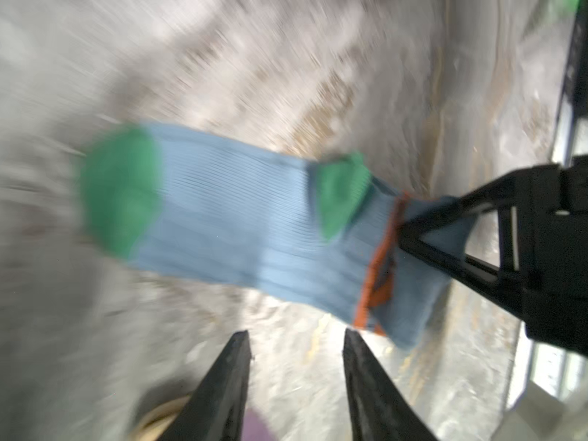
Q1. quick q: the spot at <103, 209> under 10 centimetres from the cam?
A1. no

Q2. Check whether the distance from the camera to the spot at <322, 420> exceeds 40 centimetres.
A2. no

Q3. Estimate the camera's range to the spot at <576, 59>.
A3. 19.3 centimetres

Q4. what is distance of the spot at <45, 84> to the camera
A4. 17.2 centimetres

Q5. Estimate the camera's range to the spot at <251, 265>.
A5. 18.4 centimetres

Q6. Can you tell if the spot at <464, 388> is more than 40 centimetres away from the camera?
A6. no

